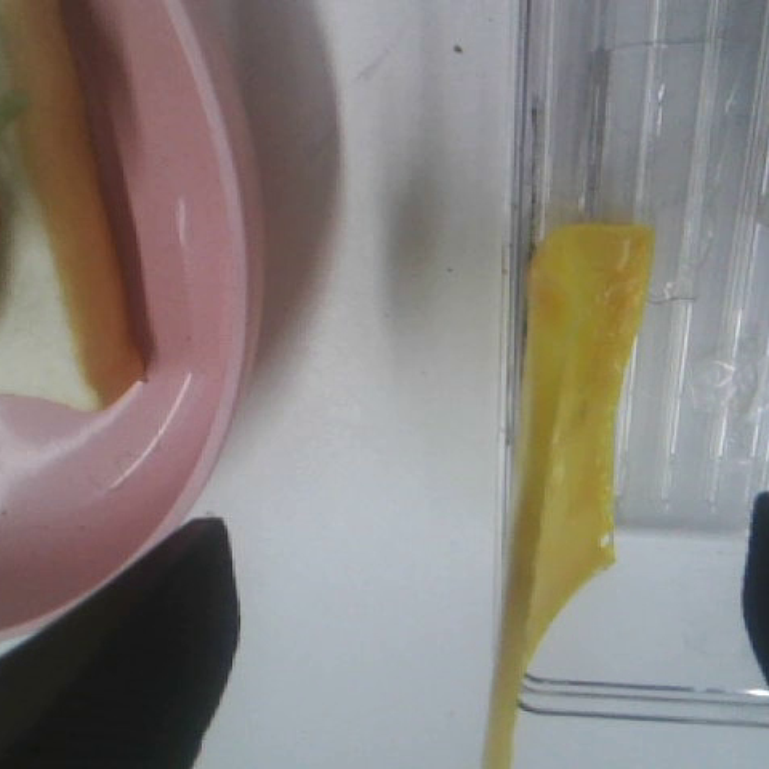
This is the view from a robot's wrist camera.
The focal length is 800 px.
how far forward must the claw go to be level with the cheese slice at column 591, row 268
I need it in inches. The forward offset of the cheese slice at column 591, row 268 from the gripper's fingertips along the gripper's pointing direction is 2.6 inches.
After a 5 inches push forward along its pointing axis, is the end effector still shy of the pink plate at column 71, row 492? No.
Is the gripper to the left of the cheese slice at column 591, row 268 in the image? Yes.
